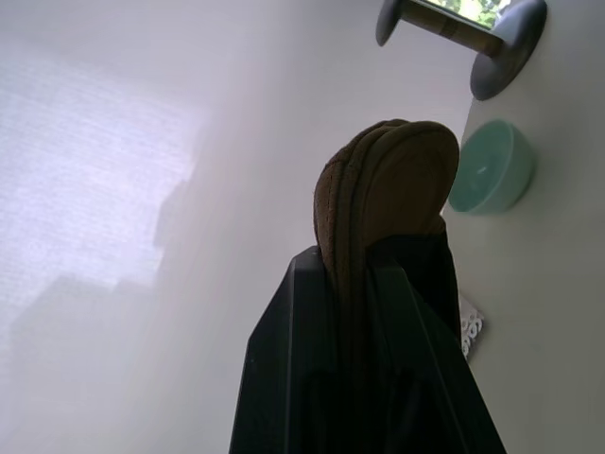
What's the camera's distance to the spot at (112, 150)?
The camera is 23.9 inches from the spot at (112, 150).

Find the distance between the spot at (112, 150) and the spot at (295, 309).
They're about 25.1 inches apart.

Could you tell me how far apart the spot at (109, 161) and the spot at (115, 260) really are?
Around 6.5 inches.

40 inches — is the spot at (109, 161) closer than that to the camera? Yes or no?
Yes.

